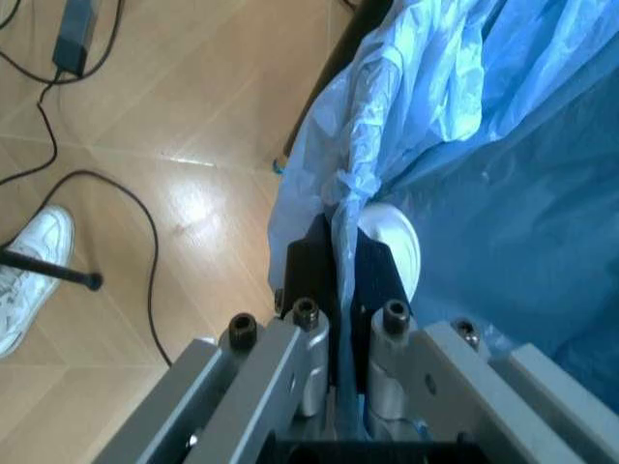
Compute the depth of the spot at <290, 63> in camera coordinates. In inches, please. Answer in a sentence.
The spot at <290, 63> appears at a camera distance of 34.9 in.
Check whether the distance from the camera to the spot at <196, 57> exceeds 40 in.
No
Of the two, the spot at <343, 217> and the spot at <218, 206>, which one is farther back? Answer in a sentence.
Checking the spot at <343, 217> against the spot at <218, 206>, the farther from the camera turns out to be the spot at <218, 206>.
Find the depth of the spot at <397, 329>. In inches, please. Answer in a sentence.
The spot at <397, 329> has a depth from the camera of 3.5 in.
In three-dimensional space, how far apart are the spot at <187, 140> and the spot at <218, 206>? In inches, please. Answer in a sentence.
A string stretched from the spot at <187, 140> to the spot at <218, 206> would measure 5.9 in.
For the log: distance between the spot at <196, 57> and the spot at <343, 217>? In inches, please. Answer in a sentence.
The spot at <196, 57> and the spot at <343, 217> are 33.5 in apart.
